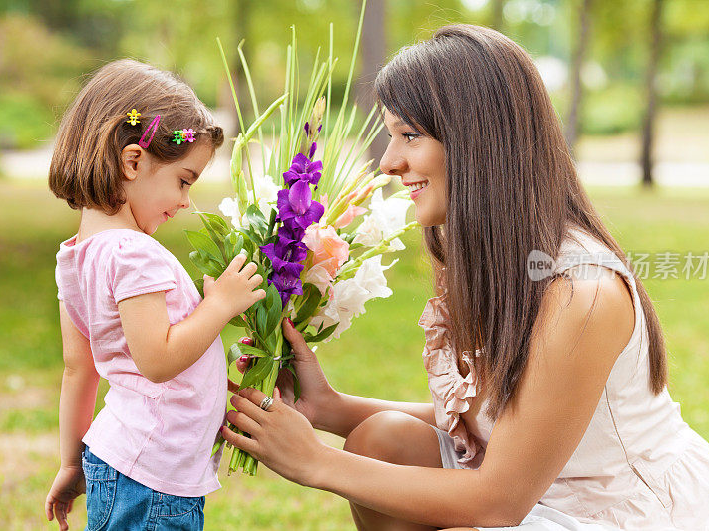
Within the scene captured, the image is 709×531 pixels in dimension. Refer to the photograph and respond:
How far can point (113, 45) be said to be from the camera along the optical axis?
19824 millimetres

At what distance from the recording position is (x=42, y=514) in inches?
122

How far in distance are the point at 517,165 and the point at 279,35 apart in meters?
17.1

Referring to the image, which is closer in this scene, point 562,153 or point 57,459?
point 562,153

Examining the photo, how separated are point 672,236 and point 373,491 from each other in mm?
8935

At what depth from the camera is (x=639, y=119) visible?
28545 millimetres

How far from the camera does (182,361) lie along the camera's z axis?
5.47 feet

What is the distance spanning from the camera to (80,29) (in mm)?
19087

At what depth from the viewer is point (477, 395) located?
192 centimetres

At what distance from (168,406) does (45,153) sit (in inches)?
883

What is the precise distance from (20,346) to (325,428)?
13.3ft

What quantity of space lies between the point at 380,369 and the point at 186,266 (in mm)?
2943

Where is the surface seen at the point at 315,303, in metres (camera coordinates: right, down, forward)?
(-0.09, 0.09, 1.93)

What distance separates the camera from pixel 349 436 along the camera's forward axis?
2.18 m

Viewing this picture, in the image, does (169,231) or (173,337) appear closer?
(173,337)

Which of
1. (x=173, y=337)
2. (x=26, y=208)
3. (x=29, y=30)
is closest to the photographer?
(x=173, y=337)

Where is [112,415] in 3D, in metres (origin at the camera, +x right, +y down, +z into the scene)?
(-0.51, 0.31, 1.79)

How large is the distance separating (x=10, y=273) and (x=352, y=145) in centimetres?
678

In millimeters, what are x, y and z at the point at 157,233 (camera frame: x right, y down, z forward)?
(-2189, -354, 9533)

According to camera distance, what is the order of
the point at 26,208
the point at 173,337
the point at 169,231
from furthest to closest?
1. the point at 26,208
2. the point at 169,231
3. the point at 173,337

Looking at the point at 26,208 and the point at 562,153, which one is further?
the point at 26,208

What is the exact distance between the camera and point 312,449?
1818 mm

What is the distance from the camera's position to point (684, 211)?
12.6 meters
